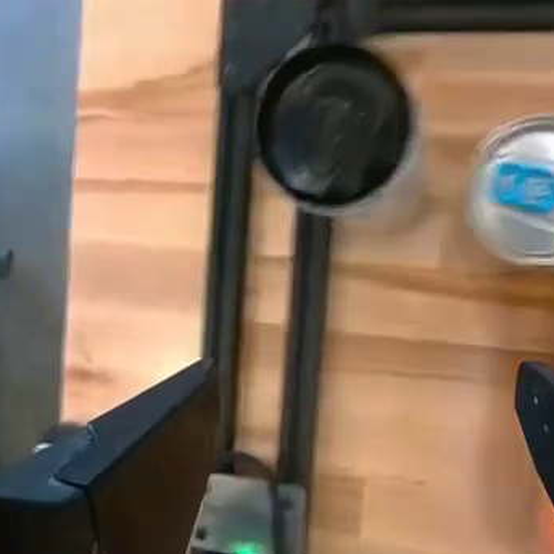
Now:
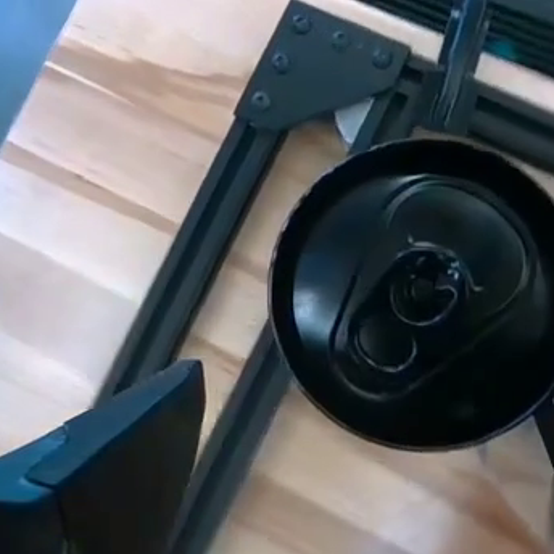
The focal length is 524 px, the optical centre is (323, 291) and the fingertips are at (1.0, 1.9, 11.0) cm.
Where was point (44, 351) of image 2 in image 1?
[159, 310]
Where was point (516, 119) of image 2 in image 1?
[416, 2]
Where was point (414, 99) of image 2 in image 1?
[335, 20]
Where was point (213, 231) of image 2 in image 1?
[234, 175]
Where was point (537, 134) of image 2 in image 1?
[441, 6]
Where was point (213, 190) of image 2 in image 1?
[224, 148]
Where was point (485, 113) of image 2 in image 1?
[395, 7]
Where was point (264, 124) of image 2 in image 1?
[240, 85]
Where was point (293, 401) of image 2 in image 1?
[337, 272]
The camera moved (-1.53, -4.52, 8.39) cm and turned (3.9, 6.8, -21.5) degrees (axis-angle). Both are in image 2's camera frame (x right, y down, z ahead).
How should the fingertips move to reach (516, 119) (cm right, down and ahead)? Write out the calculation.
Same point in image 1: (416, 2)
Lens distortion: small
Corrected for the turn = (416, 2) rotated by (-3.9, -6.8, 21.5) degrees = (439, 92)
Parallax in x = 439 - 516 = -77 px
Pixels from centre = 439 - 323 = 116 px
Depth = (focal length · move right - pixels from centre · move ahead) / parallax = (524 · (-1.53) - 116 · 8.39) / (-77) = (-801.72 - 973.24) / (-77) = -1774.96 / (-77) = 23.1 cm
Right of the camera = (x - centre x) · depth / focal length = (516 - 323) · 23.1 / 524 = 8.5 cm
Down from the camera = (y - centre y) · depth / focal length = (119 - 291) · 23.1 / 524 = -7.6 cm
From the fingertips = (right, down, depth) - fingertips = (8.5, -7.6, 23.1) - (1.0, 1.9, 11.0) = (7.5, -9.5, 12.1) cm
Would closing now pinch that exact spot? no
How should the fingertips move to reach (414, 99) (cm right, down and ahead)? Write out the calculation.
Same point in image 1: (335, 20)
Lens distortion: small
Corrected for the turn = (335, 20) rotated by (-3.9, -6.8, 21.5) degrees = (363, 75)
Parallax in x = 363 - 414 = -51 px
Pixels from centre = 363 - 323 = 40 px
Depth = (focal length · move right - pixels from centre · move ahead) / parallax = (524 · (-1.53) - 40 · 8.39) / (-51) = (-801.72 - 335.6) / (-51) = -1137.32 / (-51) = 22.3 cm
Right of the camera = (x - centre x) · depth / focal length = (414 - 323) · 22.3 / 524 = 3.9 cm
Down from the camera = (y - centre y) · depth / focal length = (99 - 291) · 22.3 / 524 = -8.2 cm
From the fingertips = (right, down, depth) - fingertips = (3.9, -8.2, 22.3) - (1.0, 1.9, 11.0) = (2.9, -10.1, 11.3) cm
Would closing now pinch that exact spot? no
